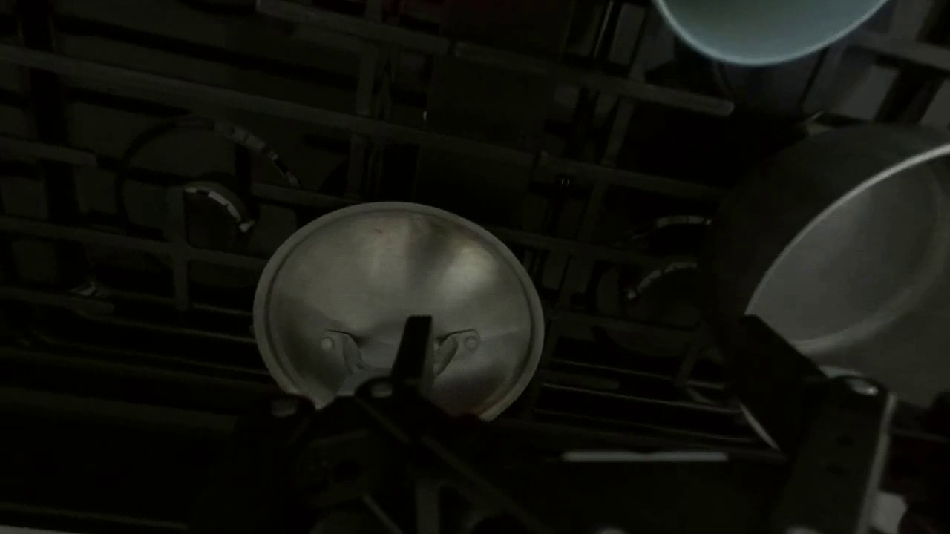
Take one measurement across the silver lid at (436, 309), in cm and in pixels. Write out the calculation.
Real size ≈ 19.1 cm
Endpoints: (255, 297), (541, 317)
Size in pixels = √((541 - 255)² + (317 - 297)²) = 287 px
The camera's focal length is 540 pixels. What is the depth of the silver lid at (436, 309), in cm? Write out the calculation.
Depth = focal length × real size / size in pixels = 540 × 19.1 / 287 = 35.9 cm
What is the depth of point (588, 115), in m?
0.345
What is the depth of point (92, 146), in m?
0.361
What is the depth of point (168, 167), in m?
0.371
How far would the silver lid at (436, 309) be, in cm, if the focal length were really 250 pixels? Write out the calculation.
Depth = focal length × real size / size in pixels = 250 × 19.1 / 287 = 16.6 cm
